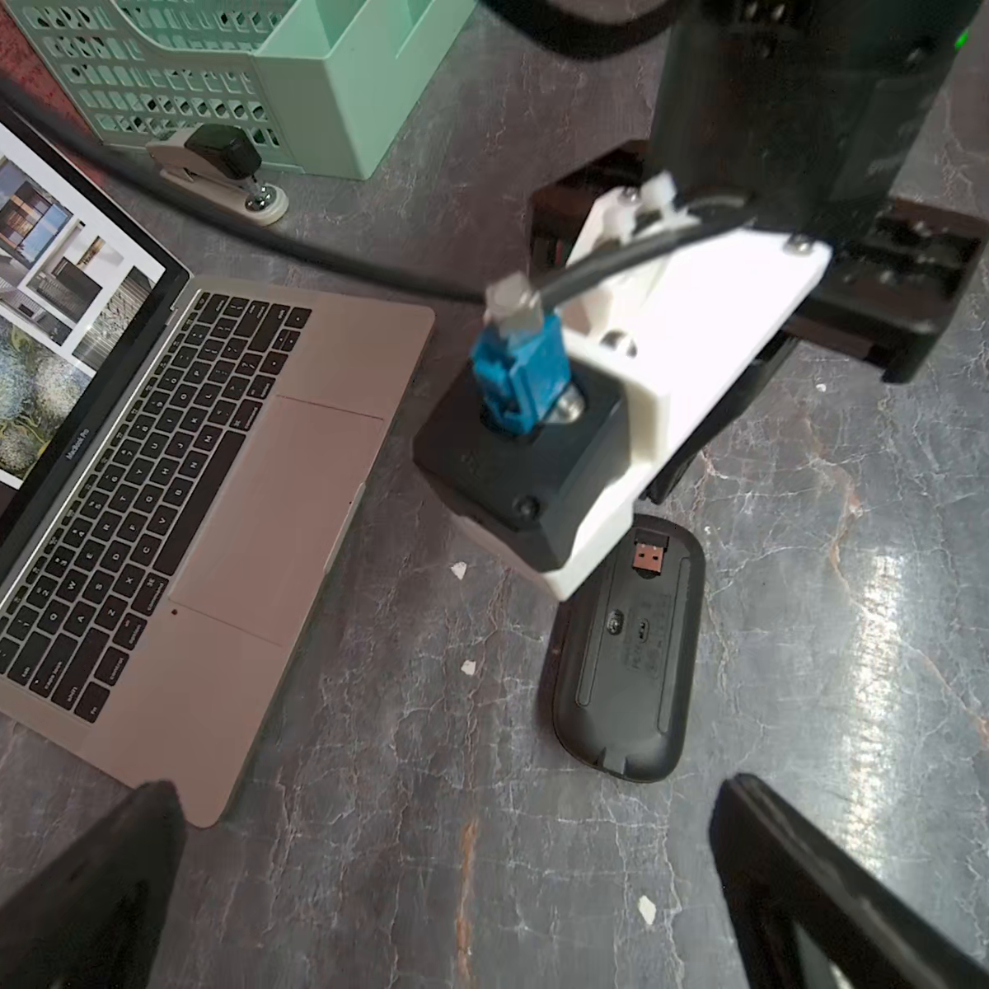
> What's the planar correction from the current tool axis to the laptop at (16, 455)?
left: 281 millimetres, then down: 57 millimetres
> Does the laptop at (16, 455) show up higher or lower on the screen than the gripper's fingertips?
higher
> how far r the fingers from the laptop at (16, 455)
~394 millimetres
